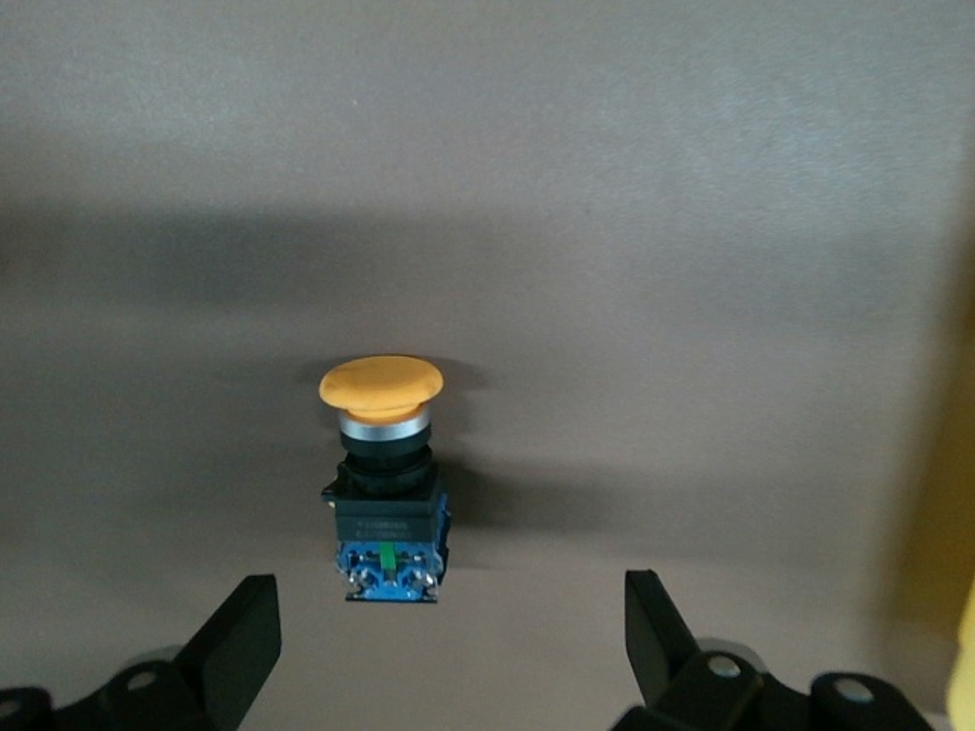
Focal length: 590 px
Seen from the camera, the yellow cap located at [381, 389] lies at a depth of 0.184 meters.
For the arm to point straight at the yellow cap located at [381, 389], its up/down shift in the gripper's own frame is 0.050 meters up.
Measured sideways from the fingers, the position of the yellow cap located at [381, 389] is 0.023 meters left.
